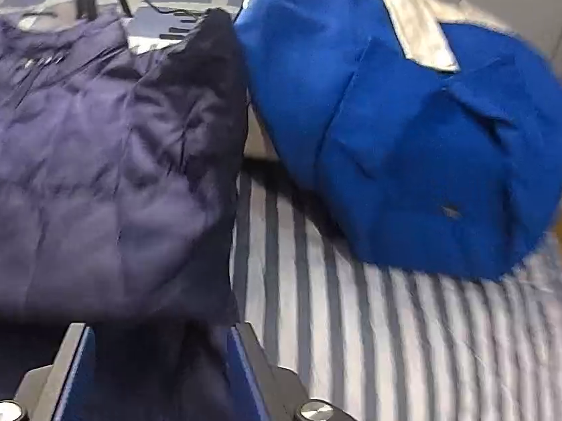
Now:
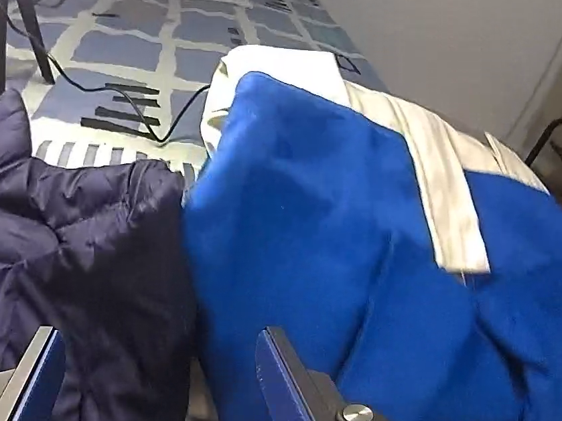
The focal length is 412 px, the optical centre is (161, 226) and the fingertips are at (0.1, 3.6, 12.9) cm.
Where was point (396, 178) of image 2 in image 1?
[374, 17]
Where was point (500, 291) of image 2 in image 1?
[466, 82]
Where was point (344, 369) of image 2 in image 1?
[336, 118]
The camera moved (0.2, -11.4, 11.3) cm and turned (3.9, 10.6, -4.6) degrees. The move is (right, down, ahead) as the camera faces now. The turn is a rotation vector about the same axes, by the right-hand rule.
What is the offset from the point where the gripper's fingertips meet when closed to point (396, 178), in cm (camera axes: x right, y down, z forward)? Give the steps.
In image 1: (374, 17)
Lens distortion: too large to triangulate
Estimated depth: about 20.1 cm
Right of the camera: about 13.1 cm
Down from the camera: about -2.7 cm
Offset = (right, down, depth) - fingertips = (13.1, -2.7, 20.1) - (0.1, 3.6, 12.9) = (13.0, -6.3, 7.2) cm
Between the fingers? no
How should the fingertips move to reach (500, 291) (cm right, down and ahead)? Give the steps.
In image 1: (466, 82)
Lens distortion: too large to triangulate
Estimated depth: about 17.2 cm
Right of the camera: about 19.1 cm
Down from the camera: about 3.7 cm
Offset = (right, down, depth) - fingertips = (19.1, 3.7, 17.2) - (0.1, 3.6, 12.9) = (19.0, 0.1, 4.3) cm
Between the fingers? no
